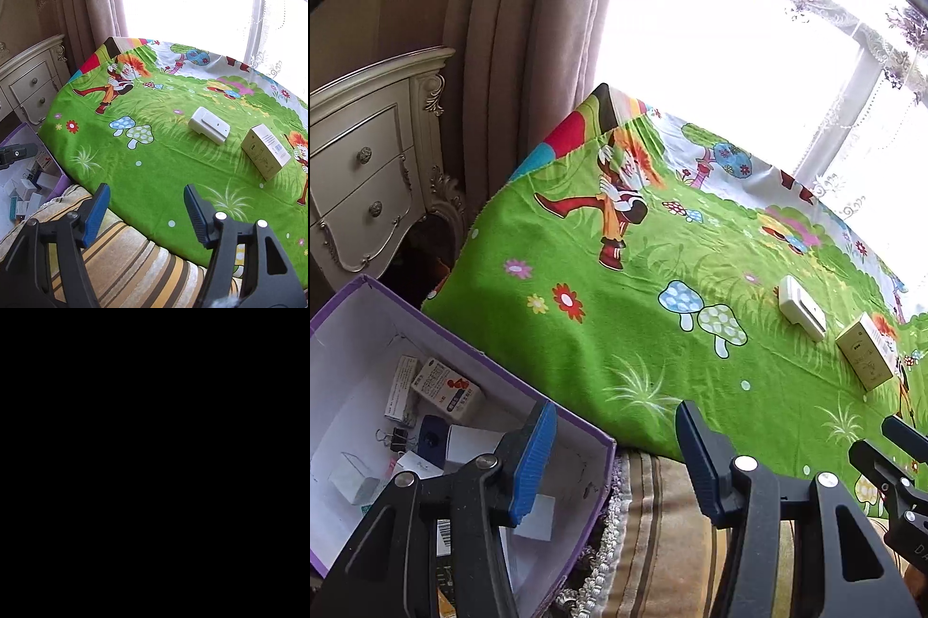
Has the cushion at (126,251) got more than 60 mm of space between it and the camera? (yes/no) Yes.
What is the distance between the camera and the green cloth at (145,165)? Roughly 247 mm.
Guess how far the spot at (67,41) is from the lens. Roughly 450 mm.
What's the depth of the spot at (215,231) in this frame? Roughly 68 mm.
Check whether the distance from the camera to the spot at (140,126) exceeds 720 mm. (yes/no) No.
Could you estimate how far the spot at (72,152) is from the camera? Roughly 261 mm.
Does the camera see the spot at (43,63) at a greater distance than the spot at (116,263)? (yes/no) Yes.
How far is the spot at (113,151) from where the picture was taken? Roughly 262 mm.
